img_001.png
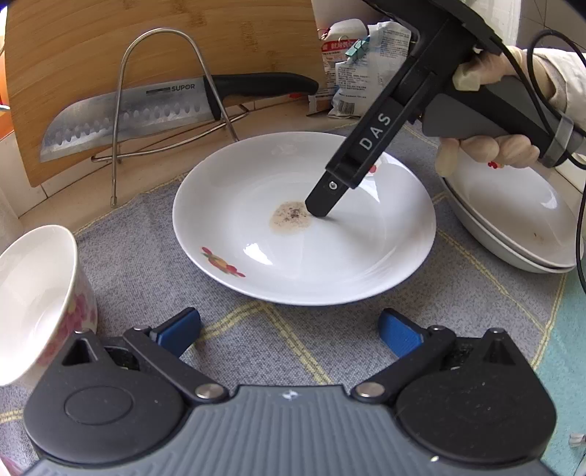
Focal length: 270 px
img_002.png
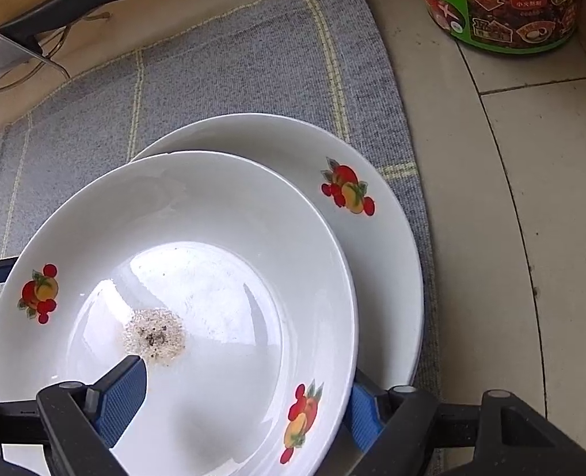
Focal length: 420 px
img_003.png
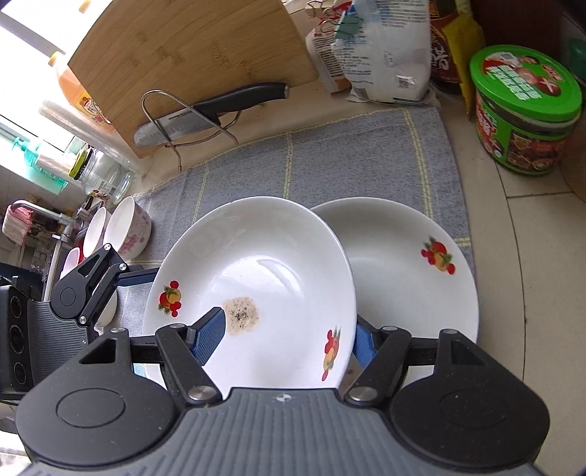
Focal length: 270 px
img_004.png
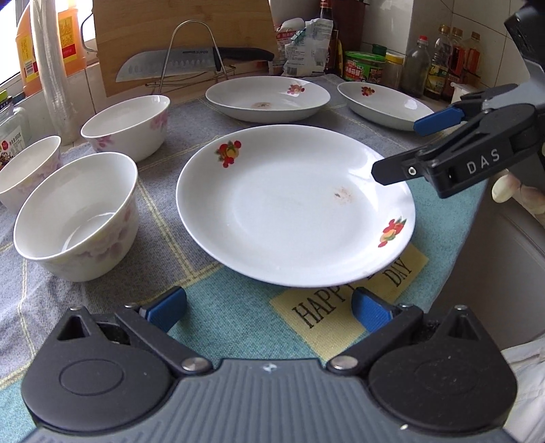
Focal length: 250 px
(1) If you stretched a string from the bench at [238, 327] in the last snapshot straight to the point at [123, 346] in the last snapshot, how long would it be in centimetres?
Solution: ~8.6 centimetres
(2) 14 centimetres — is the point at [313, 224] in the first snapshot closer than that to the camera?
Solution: no
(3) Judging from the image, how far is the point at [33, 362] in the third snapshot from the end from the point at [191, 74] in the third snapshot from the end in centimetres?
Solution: ~21.1 centimetres
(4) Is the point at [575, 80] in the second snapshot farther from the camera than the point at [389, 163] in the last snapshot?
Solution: yes
